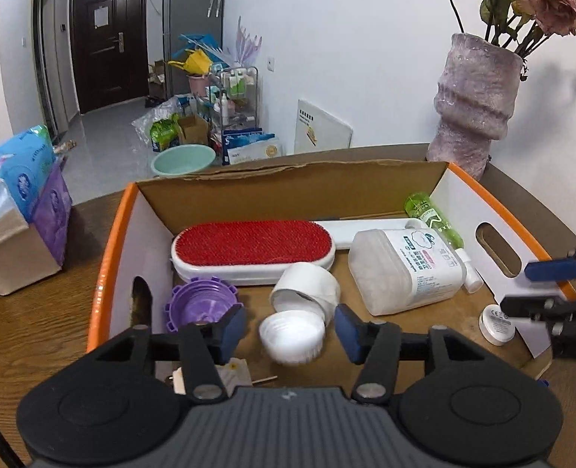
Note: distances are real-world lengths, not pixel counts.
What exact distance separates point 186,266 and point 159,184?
72 millimetres

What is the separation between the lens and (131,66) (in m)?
3.103

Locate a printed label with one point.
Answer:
(404,272)

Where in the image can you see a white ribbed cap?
(292, 338)

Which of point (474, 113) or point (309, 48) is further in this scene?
point (309, 48)

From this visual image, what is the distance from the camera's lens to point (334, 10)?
2.708 feet

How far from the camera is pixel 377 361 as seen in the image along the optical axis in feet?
0.240

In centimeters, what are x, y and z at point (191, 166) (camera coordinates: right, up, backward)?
(-61.0, 43.1, -166.0)

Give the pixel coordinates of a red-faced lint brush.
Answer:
[251,249]

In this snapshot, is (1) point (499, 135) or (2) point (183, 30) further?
(2) point (183, 30)

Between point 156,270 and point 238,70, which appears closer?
point 156,270

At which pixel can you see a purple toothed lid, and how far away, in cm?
[202,306], 18.2 cm

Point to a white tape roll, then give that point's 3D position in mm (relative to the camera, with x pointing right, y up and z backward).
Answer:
(306, 287), at (11, -32, -167)

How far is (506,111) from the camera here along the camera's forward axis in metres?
0.291

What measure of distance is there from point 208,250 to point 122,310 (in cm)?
8.7

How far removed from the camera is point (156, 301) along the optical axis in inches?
6.68

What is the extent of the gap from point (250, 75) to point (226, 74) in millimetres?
154

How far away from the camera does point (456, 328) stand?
192 mm

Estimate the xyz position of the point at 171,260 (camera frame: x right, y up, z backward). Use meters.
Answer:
(-0.096, -0.021, -0.217)

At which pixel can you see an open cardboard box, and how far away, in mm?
(116, 231), 154 mm

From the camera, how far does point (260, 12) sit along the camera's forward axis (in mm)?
1344

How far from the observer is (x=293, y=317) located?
6.54 inches

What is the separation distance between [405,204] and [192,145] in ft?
5.623
